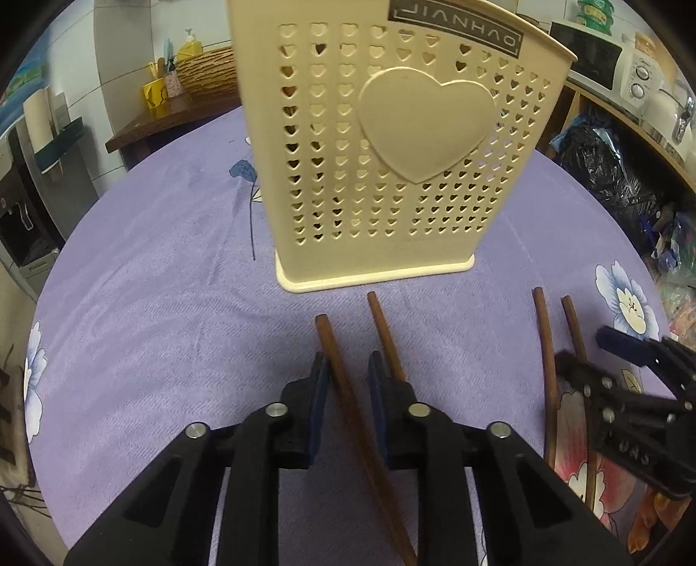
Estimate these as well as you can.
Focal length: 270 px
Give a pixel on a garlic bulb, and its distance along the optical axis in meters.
I'd need a view that shows the garlic bulb, and this one doesn't.
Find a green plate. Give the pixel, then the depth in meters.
This photo doesn't show any green plate.
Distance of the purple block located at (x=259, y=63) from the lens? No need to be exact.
I can't tell, because I don't see any purple block.
